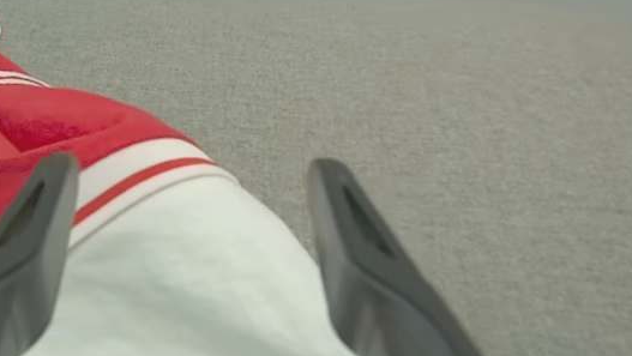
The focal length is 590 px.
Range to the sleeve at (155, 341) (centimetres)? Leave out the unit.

17.1

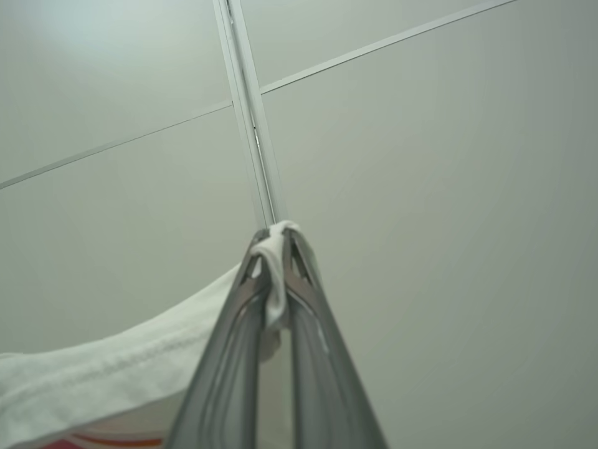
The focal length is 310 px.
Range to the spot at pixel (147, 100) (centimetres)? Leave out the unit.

82.8

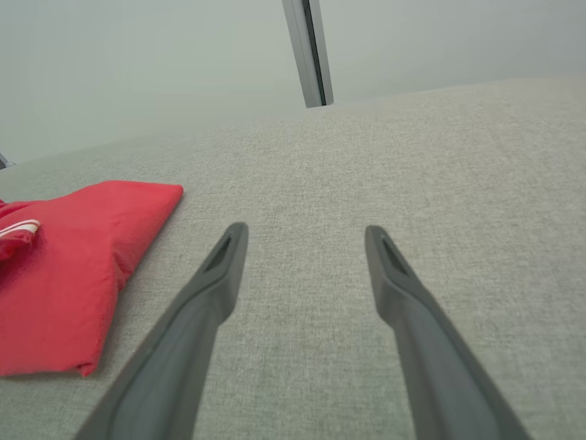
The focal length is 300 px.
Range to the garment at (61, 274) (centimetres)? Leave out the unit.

18.0

